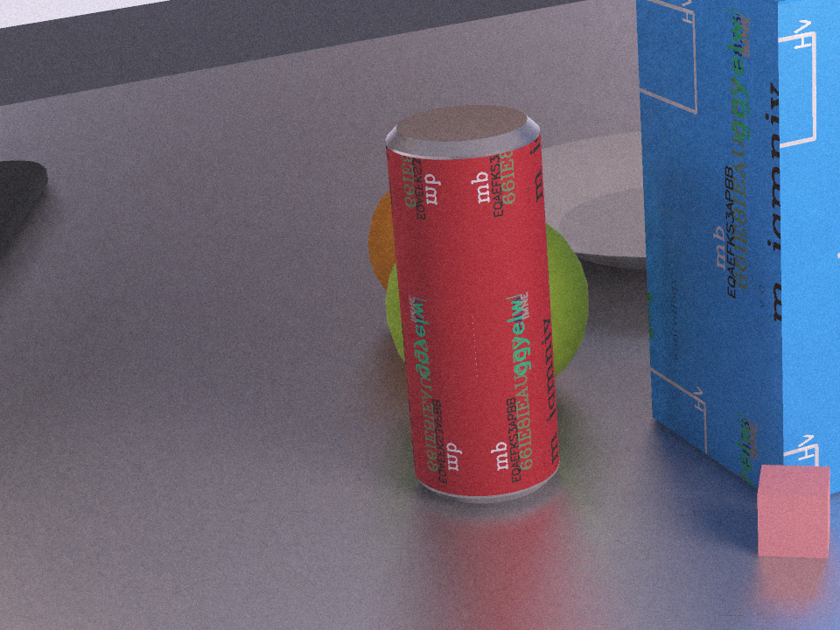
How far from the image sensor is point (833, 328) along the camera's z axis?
659mm

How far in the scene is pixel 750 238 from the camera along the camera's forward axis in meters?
0.656

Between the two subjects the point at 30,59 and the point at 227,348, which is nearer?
the point at 227,348

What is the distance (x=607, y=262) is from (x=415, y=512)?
24.6cm

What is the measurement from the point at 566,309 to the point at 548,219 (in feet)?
0.723

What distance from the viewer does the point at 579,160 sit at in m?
1.021

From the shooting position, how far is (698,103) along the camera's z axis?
26.31 inches

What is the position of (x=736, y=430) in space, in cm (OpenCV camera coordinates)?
(11.2, 4.1, 69.3)

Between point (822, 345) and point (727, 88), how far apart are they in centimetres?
9.2

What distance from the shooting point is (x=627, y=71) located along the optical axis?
1.247m

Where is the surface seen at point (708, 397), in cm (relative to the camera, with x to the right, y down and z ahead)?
(10.4, 3.0, 70.7)

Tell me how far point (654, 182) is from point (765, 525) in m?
0.139

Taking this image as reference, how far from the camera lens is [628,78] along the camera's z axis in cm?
123.0

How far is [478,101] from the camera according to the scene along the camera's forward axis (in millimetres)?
1206

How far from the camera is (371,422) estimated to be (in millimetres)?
770

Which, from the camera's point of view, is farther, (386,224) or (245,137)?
(245,137)

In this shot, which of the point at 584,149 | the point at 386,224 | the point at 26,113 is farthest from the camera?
the point at 26,113
